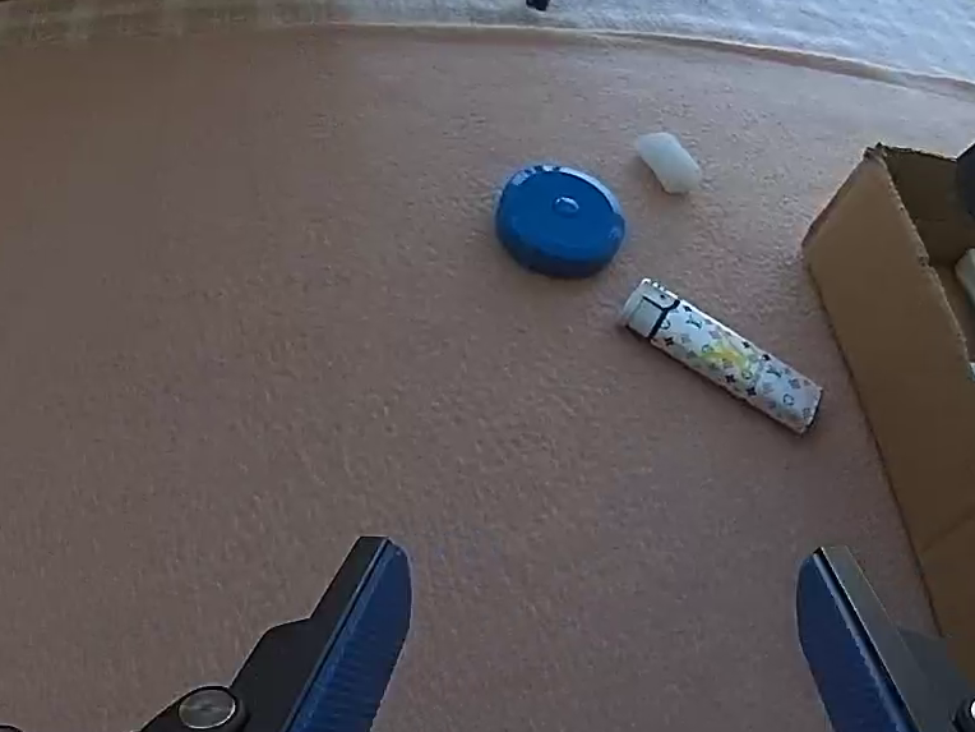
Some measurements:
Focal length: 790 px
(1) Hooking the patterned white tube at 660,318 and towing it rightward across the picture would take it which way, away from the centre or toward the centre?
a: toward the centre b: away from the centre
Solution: b
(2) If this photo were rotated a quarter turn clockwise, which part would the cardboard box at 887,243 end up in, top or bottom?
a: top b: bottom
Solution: b
